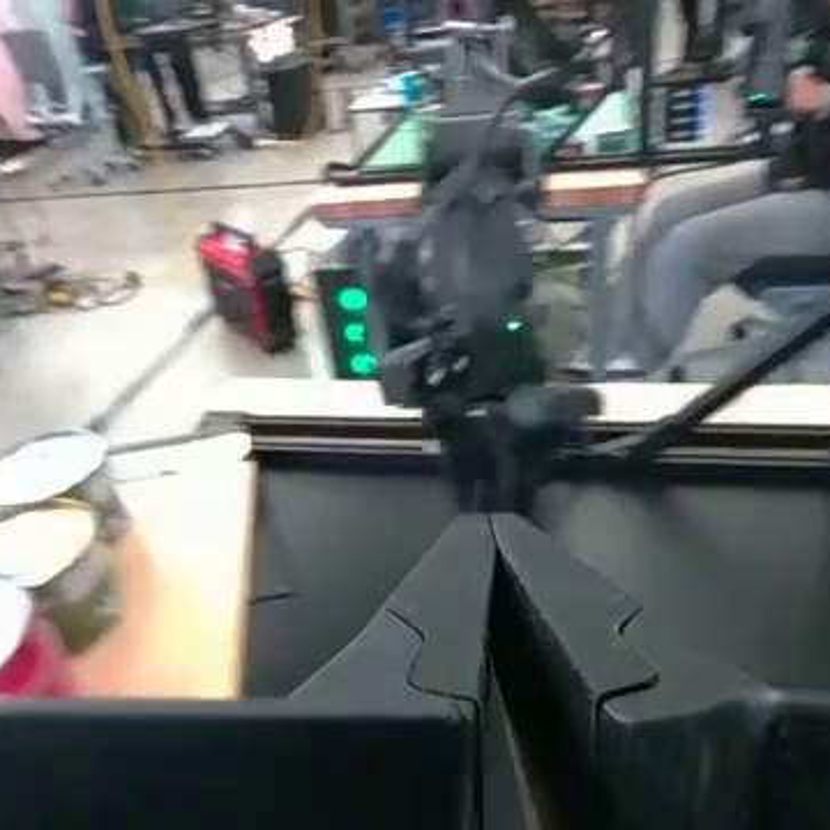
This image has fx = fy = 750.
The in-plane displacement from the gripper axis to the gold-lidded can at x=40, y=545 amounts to 25 cm left and 17 cm down.
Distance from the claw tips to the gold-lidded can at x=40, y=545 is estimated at 43 cm.
